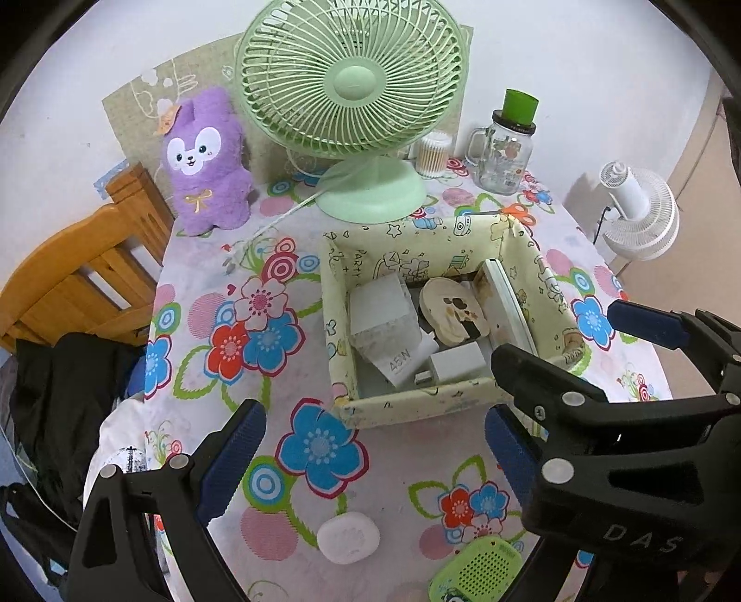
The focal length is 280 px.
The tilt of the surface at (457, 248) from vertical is 5°.
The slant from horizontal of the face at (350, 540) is 1°.
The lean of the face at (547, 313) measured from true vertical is 5°.
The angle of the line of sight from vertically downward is 33°.
